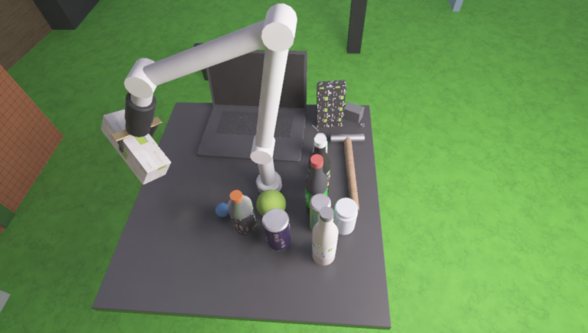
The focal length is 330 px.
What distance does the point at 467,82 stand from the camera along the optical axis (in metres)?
2.339

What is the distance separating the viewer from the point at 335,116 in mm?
1133

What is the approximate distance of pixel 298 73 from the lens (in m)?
1.124

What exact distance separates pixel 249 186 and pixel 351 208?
343 millimetres

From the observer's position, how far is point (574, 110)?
2.136m

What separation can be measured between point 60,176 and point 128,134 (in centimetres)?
152.0

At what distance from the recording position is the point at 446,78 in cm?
238.0

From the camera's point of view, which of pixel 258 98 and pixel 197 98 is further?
pixel 197 98

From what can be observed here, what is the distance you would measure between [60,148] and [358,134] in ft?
6.520

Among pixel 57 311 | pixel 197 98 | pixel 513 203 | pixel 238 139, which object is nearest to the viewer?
pixel 238 139

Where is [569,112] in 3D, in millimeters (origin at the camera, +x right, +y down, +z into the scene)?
(1769, -349, 2131)

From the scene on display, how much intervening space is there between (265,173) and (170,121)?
505 millimetres

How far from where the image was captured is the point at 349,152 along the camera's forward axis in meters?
1.065

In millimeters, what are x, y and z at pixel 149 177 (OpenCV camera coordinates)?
(-392, 31, 901)

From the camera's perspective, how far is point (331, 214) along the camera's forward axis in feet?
2.311

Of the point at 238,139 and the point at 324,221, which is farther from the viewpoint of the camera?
the point at 238,139

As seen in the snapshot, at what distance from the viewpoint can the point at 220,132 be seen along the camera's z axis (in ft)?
3.809
